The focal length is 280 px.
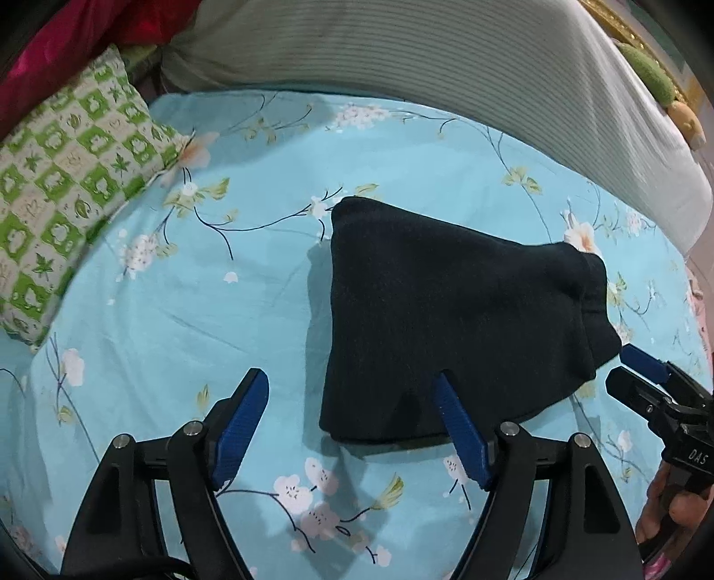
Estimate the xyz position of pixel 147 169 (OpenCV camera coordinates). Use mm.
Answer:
(-238, -151, 228)

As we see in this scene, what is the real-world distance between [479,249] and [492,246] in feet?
0.046

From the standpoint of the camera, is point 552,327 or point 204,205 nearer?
point 552,327

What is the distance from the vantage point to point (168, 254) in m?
0.203

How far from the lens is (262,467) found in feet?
0.481

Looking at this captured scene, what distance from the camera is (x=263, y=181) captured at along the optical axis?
0.821ft

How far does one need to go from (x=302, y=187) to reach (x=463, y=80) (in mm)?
281

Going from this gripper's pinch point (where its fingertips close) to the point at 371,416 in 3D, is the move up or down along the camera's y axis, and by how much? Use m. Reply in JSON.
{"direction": "down", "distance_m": 0.024}

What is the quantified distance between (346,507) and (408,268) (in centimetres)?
15.7

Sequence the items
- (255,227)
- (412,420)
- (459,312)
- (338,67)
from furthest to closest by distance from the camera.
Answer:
(338,67), (255,227), (459,312), (412,420)

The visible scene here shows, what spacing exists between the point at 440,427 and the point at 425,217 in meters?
0.136

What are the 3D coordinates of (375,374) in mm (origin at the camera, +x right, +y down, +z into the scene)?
(12, 38, 135)

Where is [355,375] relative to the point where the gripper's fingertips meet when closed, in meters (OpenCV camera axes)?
(0.002, 0.004, 0.003)

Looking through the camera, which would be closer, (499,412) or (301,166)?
(499,412)

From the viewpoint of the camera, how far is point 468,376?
14.6cm

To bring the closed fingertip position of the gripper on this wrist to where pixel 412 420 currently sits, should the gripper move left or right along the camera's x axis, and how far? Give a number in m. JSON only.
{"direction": "right", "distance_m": 0.032}

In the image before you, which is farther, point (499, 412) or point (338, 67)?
point (338, 67)

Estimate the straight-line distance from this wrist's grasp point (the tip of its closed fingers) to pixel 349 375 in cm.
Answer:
0.5

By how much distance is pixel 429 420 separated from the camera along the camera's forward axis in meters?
0.133

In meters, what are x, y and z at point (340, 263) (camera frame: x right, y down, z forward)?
(-0.007, -0.021, 0.163)

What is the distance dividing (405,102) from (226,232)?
0.297m

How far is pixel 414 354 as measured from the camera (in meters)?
0.142

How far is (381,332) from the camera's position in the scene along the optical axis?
14.1cm

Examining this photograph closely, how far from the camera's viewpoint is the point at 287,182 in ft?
0.825

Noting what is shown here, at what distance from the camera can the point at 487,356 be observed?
0.497 ft

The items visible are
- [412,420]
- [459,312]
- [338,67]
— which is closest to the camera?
[412,420]

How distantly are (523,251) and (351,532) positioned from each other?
23.1 cm
